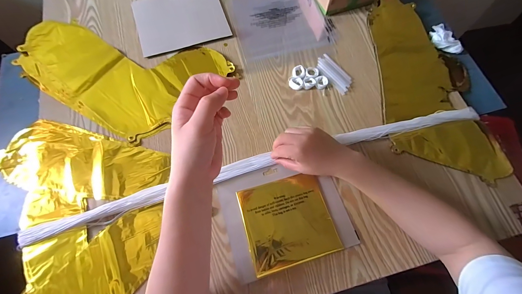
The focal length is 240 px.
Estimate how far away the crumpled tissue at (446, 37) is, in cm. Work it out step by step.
Edge pixels: (433, 25), (457, 54)
Physical span ≈ 8.1 cm
Apparent span = √((457 - 433)² + (54 - 25)²) = 38 px
Depth = focal length · physical span / apparent span = 240 · 8.1 / 38 = 51.2 cm
